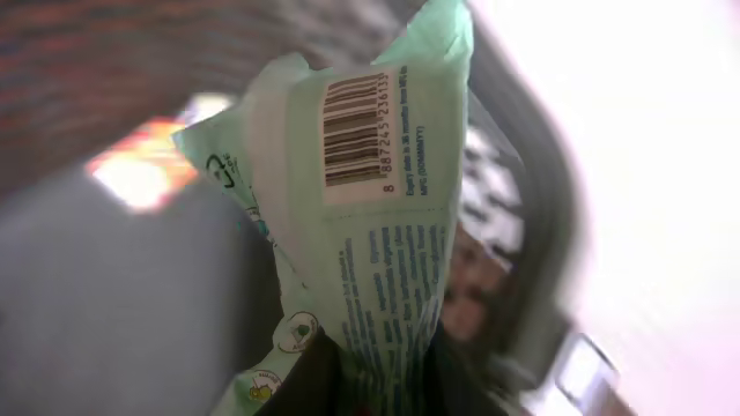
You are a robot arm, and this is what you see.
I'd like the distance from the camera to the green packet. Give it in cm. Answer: 7.7
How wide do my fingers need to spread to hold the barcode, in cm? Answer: 1.4
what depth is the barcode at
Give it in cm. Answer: 7.6
